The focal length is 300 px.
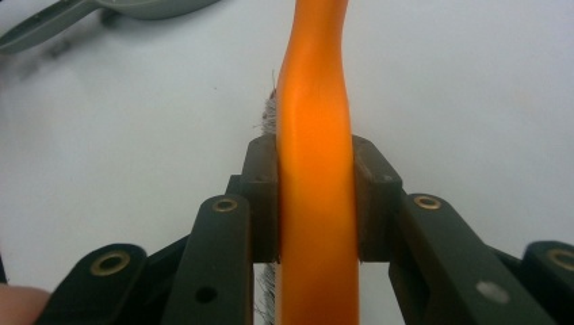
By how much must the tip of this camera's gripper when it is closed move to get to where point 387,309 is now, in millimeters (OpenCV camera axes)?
(48, 76, 51)

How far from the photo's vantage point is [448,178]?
19.0cm

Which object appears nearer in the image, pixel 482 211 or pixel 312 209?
pixel 312 209

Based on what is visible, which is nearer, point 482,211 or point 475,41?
point 482,211

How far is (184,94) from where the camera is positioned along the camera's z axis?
0.26 m

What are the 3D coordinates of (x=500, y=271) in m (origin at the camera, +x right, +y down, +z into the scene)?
(0.037, 0.019, 0.051)

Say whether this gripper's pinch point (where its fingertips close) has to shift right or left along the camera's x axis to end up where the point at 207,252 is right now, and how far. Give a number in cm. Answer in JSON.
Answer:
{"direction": "left", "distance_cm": 2.4}

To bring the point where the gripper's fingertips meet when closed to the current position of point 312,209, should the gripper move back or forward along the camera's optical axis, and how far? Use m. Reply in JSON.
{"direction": "back", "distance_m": 0.029}

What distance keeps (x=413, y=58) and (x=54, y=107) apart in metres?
0.34

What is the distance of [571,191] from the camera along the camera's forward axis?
175mm

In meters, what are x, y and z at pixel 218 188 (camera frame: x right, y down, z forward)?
(-0.049, 0.019, 0.214)

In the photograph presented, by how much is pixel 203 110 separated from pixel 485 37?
9.45 inches

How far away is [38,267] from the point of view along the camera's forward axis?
21.0 centimetres

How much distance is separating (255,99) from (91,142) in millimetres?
149

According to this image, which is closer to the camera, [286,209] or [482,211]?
[286,209]

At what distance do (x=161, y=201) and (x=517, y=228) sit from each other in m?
0.23

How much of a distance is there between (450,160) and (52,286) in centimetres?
28.5

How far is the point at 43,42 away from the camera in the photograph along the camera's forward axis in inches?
13.31

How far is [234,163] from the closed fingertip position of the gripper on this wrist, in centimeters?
12.0

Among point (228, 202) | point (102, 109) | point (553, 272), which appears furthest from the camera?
point (102, 109)

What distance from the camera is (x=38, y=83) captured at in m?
0.31

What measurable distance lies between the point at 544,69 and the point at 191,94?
0.28m

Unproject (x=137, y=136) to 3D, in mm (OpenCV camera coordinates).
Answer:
(-127, -22, 251)

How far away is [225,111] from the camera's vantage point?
9.70 inches

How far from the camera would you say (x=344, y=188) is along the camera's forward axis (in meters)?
0.09

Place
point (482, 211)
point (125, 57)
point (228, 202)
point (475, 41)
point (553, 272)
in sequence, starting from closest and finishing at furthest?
point (553, 272) < point (228, 202) < point (482, 211) < point (475, 41) < point (125, 57)

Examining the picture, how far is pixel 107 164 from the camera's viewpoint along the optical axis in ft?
0.79
